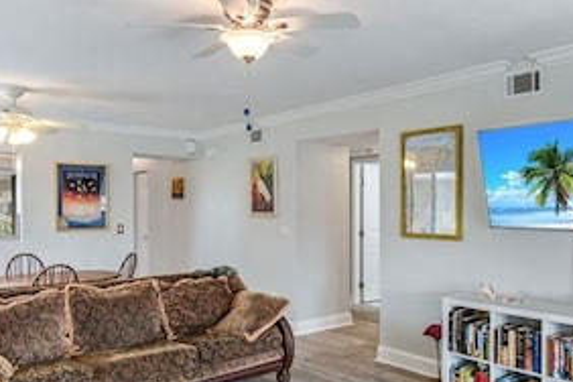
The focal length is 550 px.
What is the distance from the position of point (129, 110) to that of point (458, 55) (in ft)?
11.6

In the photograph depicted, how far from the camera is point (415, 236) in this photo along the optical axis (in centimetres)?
470

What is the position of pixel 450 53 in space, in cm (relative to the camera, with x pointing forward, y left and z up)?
(376, -112, 93)

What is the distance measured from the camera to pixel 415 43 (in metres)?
3.53

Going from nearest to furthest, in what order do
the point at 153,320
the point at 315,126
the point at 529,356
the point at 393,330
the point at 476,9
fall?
the point at 476,9 → the point at 529,356 → the point at 153,320 → the point at 393,330 → the point at 315,126

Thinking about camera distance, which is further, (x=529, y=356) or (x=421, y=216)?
(x=421, y=216)

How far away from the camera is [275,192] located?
625 cm

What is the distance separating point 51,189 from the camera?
21.0 ft

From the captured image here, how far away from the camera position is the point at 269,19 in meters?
2.89

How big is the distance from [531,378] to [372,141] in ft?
9.83

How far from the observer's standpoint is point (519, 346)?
3478 millimetres

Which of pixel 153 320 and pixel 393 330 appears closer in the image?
pixel 153 320

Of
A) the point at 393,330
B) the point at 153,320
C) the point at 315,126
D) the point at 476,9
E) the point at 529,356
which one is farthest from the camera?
the point at 315,126

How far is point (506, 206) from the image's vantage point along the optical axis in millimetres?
3742

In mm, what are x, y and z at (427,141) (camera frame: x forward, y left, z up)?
(4585, -1186, 411)

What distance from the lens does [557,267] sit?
3695 millimetres

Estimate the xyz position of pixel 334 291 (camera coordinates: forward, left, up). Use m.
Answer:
(6.45, -0.57, -1.18)

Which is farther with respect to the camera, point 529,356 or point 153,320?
point 153,320

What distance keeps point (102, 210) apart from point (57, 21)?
3917mm

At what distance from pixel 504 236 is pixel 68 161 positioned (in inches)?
192

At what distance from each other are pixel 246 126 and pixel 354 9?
153 inches

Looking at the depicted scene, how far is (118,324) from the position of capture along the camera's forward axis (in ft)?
12.7

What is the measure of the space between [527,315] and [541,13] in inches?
71.1
